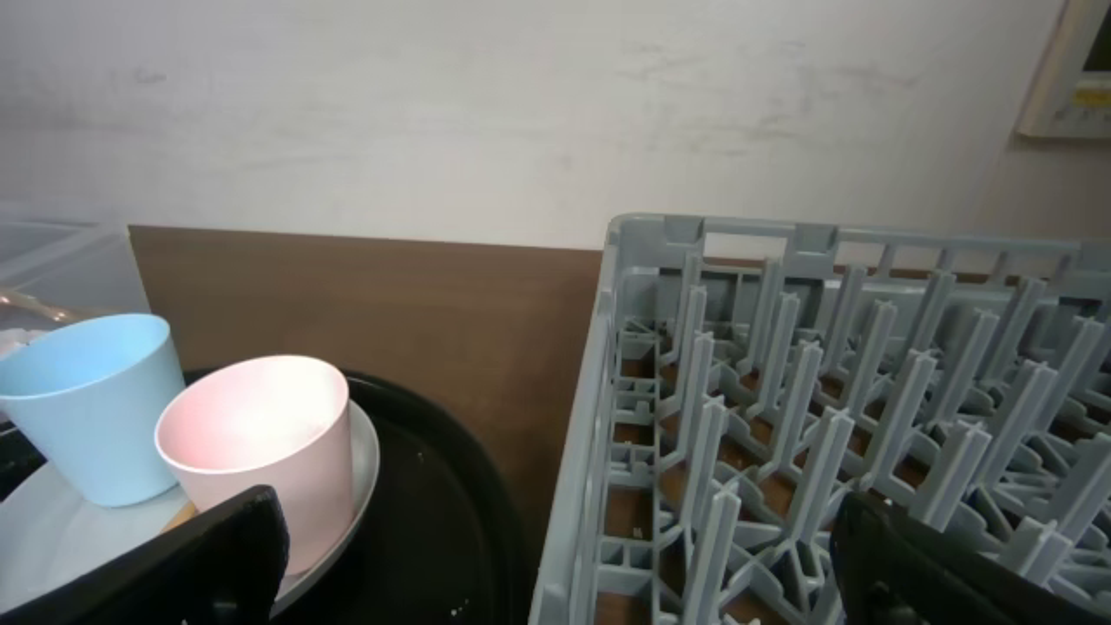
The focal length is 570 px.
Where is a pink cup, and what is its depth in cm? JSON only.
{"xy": [252, 427], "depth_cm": 27.5}
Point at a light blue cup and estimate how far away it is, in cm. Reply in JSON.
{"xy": [82, 388], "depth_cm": 25.1}
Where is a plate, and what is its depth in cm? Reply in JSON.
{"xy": [63, 535], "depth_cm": 28.7}
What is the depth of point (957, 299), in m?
0.379
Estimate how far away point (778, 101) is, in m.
0.530
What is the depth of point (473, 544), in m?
0.283
